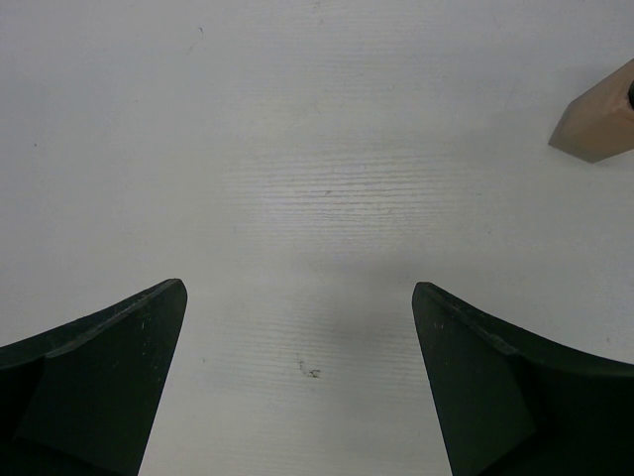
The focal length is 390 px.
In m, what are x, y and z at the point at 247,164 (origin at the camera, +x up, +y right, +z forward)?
(0.059, -0.048, 0.284)

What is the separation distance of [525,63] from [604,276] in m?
0.148

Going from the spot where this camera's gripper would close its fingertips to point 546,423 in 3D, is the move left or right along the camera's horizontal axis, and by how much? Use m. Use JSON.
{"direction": "right", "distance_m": 0.045}

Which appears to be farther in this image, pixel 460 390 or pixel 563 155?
pixel 563 155

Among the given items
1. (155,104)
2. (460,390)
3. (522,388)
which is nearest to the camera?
(522,388)

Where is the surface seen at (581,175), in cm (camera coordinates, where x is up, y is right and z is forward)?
(4.5, 17.5, 24.9)

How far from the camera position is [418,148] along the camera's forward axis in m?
0.265

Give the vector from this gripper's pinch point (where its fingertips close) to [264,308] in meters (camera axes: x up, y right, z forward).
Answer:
(-0.030, -0.030, 0.134)

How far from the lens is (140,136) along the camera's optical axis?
0.974ft

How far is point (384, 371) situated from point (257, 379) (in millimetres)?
93

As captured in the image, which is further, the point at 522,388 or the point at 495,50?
the point at 495,50

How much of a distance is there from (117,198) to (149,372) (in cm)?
22.3

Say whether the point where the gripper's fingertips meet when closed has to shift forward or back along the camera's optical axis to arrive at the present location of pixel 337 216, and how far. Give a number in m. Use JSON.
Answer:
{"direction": "forward", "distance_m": 0.125}

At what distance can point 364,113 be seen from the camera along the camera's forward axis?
270 mm

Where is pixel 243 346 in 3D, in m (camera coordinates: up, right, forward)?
(-0.076, -0.052, 0.286)

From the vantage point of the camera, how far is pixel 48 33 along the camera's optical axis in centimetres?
31.0

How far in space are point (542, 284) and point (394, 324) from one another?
0.100 metres

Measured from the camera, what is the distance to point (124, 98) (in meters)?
0.299

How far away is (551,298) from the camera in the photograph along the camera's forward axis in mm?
253

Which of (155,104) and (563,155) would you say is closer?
(563,155)

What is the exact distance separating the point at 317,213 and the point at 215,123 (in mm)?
102

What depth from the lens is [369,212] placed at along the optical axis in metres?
0.270

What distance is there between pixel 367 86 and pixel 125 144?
189 mm

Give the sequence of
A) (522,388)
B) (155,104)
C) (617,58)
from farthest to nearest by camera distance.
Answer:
(155,104) → (617,58) → (522,388)

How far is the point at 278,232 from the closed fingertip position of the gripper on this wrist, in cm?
13.5

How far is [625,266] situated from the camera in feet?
0.807

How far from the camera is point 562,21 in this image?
0.820ft
